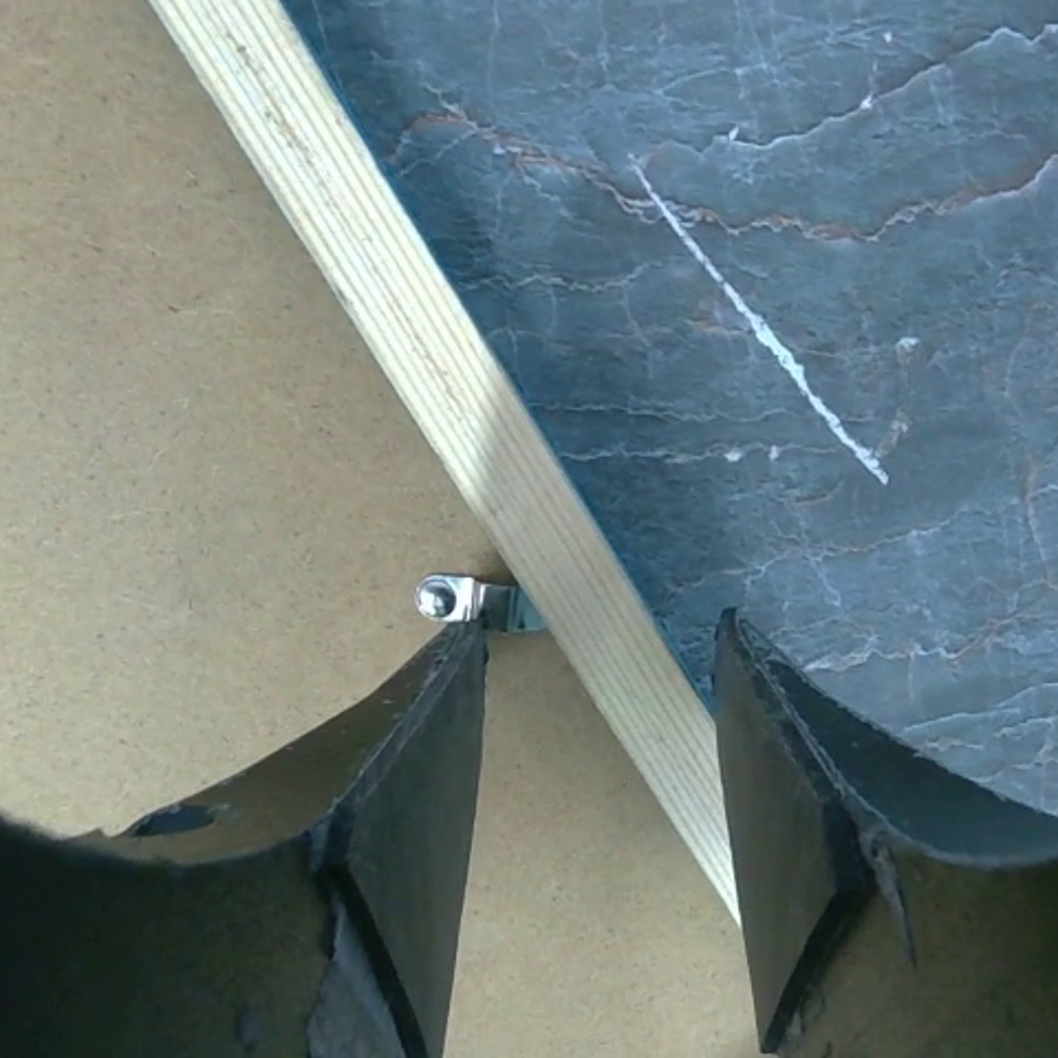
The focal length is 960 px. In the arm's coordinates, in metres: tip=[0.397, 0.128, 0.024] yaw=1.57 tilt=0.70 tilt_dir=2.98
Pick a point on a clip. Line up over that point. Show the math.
Clip: at (463, 598)
Spot straight below the gripper: (596, 632)
Error right in the image ≈ -0.021 m
Error up in the image ≈ 0.005 m
Image right, in the arm's axes = (cos(yaw), sin(yaw)) = (cos(1.57), sin(1.57)) = (0.001, 1.000)
Image up, in the arm's axes = (-sin(yaw), cos(yaw)) = (-1.000, 0.001)
Move = error right * image right + error up * image up = -0.021 * (0.001, 1.000) + 0.005 * (-1.000, 0.001) = (-0.005, -0.021) m
Goal = tip + move = (0.397, 0.128) + (-0.005, -0.021) = (0.392, 0.107) m
Length of the move = sqrt((-0.005)^2 + (-0.021)^2) = 0.022 m
Lined up before moving (within 0.02 m)? 0.022 >= 0.02, so no
